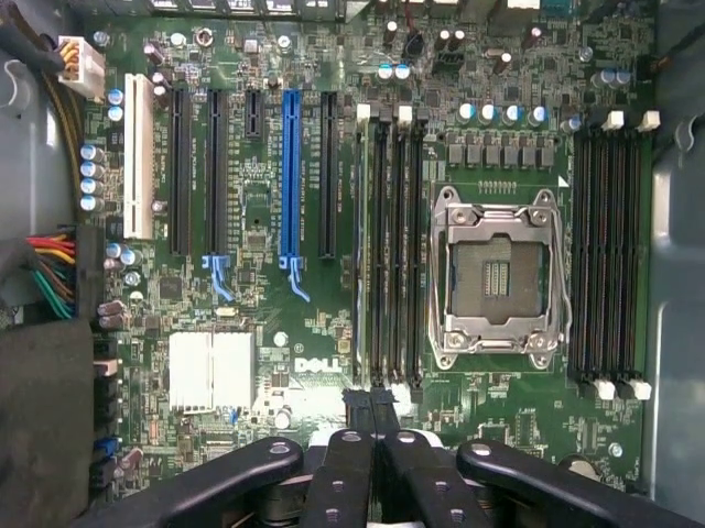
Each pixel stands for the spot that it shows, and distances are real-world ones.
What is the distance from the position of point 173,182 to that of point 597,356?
0.257 meters

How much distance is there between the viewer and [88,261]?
223 mm

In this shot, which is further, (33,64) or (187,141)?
(187,141)

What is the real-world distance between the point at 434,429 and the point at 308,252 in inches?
4.89

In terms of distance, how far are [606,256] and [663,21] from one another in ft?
0.449

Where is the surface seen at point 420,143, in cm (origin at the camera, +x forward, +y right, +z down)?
(23.8, 3.8, -6.9)

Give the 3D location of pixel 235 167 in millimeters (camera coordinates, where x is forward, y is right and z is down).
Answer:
(241, -65, -56)

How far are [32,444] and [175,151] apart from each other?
154 millimetres

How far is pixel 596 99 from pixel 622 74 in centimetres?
1.7

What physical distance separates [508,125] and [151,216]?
0.206 meters

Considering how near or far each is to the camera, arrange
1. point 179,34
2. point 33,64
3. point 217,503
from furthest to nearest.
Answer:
point 179,34, point 33,64, point 217,503

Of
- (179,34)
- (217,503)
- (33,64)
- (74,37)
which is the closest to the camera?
(217,503)

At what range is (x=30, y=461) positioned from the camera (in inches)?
6.89

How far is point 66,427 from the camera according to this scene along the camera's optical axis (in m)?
0.198

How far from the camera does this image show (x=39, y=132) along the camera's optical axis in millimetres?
214

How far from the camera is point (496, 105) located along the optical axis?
245 mm

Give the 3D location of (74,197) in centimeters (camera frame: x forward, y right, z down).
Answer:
(23.5, -15.2, -3.9)

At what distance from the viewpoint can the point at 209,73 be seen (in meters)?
0.239

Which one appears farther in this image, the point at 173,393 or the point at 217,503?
the point at 173,393

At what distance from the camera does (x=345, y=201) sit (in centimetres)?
24.3

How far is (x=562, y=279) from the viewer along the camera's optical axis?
0.798 ft

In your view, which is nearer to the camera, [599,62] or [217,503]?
[217,503]

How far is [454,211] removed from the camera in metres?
0.240
